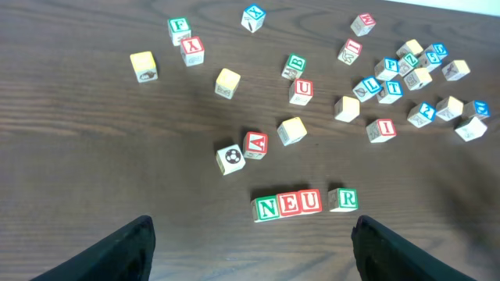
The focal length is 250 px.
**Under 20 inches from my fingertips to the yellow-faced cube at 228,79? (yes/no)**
Yes

